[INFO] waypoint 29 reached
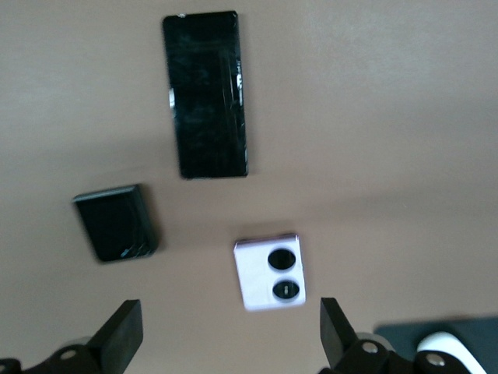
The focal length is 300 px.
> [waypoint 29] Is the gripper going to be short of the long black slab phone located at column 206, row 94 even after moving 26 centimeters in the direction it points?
No
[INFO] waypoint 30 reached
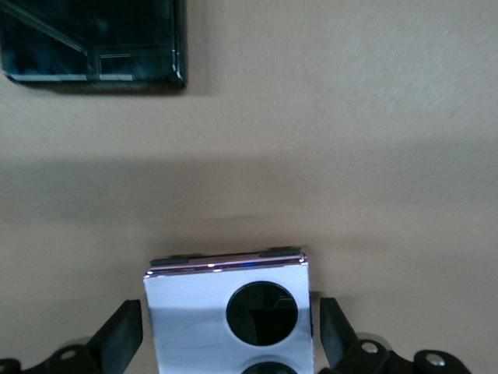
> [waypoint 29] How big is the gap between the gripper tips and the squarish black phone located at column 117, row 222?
~22.2 centimeters
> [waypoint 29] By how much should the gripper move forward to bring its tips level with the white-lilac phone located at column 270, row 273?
~18.3 centimeters
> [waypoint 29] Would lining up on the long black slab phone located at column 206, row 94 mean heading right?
No
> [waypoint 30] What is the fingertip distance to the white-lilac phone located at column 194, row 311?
~3.4 centimeters
